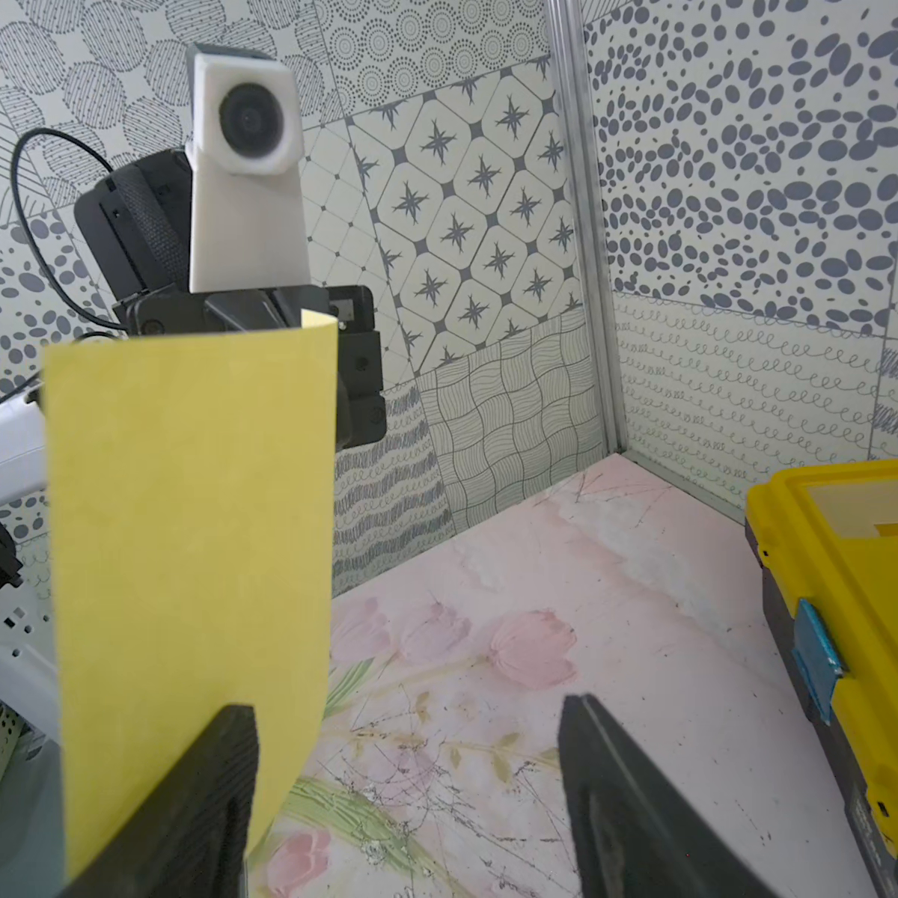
[INFO] fingers to the paper @ (188, 425) forward along the gripper's axis: 10 millimetres
[INFO] side offset from the fingertips to the paper @ (188, 425): Left by 35 millimetres
[INFO] the paper @ (188, 425) above/below tool axis (wrist cam): Up by 54 millimetres
